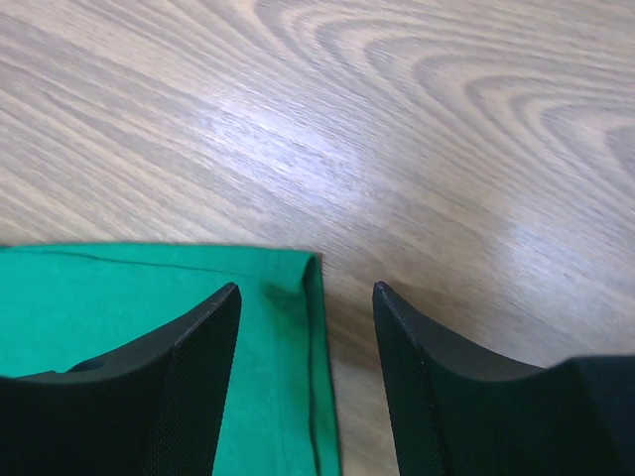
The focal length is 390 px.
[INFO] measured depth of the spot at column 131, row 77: 180mm
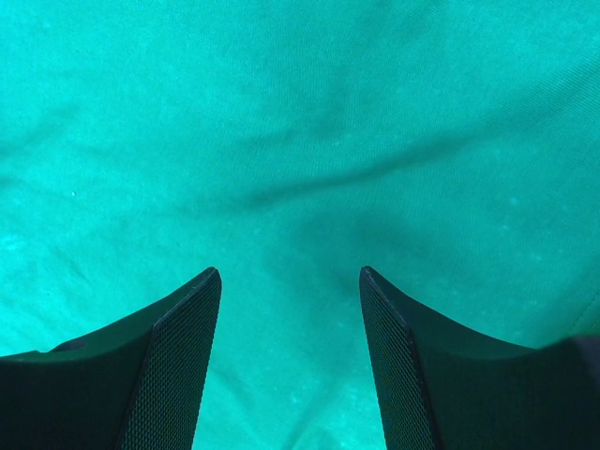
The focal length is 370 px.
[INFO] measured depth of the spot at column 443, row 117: 145mm
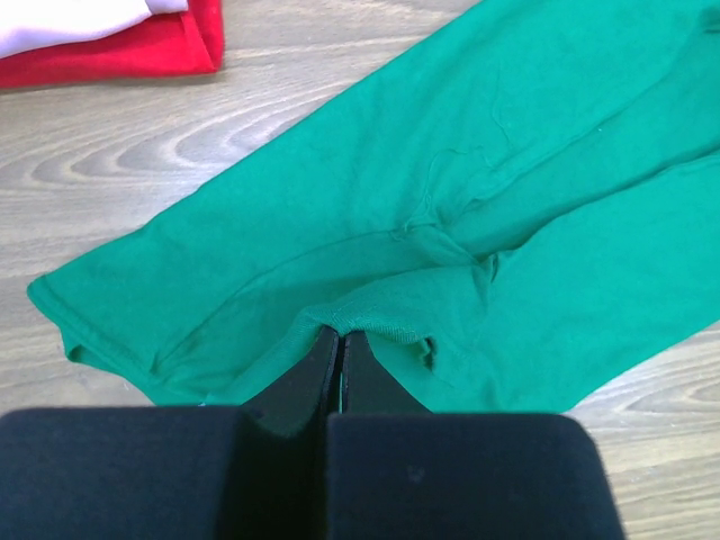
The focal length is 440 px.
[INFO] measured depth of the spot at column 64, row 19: 206mm
